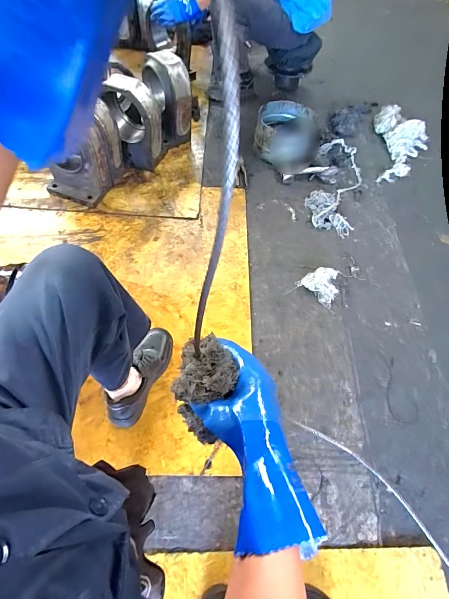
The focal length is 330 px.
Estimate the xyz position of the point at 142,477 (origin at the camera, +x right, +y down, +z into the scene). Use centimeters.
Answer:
(-16.5, 35.8, 66.5)

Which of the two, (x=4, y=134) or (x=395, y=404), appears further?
(x=395, y=404)

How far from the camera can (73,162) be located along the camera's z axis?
121.2cm

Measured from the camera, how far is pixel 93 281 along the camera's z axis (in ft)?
1.775

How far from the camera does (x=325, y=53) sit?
83.11 inches

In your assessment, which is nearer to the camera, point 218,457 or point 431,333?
point 218,457

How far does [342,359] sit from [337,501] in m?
0.378

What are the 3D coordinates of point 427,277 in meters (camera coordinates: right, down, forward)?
(0.725, -0.077, 1.177)

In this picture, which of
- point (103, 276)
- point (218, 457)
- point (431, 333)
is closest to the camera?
point (103, 276)

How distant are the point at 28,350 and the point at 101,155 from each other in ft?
3.105

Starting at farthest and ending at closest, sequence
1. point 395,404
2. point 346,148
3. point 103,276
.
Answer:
1. point 346,148
2. point 395,404
3. point 103,276

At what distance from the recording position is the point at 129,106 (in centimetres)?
135.7

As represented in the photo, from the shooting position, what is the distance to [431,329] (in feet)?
3.476

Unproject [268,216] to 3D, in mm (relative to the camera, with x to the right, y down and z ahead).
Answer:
(173, -326, 1299)

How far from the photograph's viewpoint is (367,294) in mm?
1135

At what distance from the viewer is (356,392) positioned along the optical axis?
0.948m

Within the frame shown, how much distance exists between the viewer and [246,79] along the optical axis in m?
1.675

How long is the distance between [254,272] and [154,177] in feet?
2.033

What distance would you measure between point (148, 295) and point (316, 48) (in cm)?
149.7

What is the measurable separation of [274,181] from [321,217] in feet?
0.856

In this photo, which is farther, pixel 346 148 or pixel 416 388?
pixel 346 148

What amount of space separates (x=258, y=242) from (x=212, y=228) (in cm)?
18.2

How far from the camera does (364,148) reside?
158.3cm
